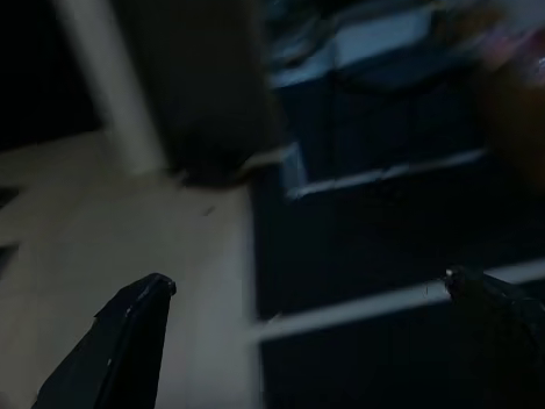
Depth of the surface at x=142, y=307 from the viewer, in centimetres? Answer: ~8.8 centimetres
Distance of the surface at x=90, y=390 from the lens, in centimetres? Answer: ~6.9 centimetres
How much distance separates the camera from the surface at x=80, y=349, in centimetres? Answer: ~7.8 centimetres
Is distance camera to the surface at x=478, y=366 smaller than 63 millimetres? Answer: nope
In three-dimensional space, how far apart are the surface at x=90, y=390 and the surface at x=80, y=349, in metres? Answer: ~0.011 metres
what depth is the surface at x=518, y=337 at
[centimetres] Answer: ~8.2 centimetres
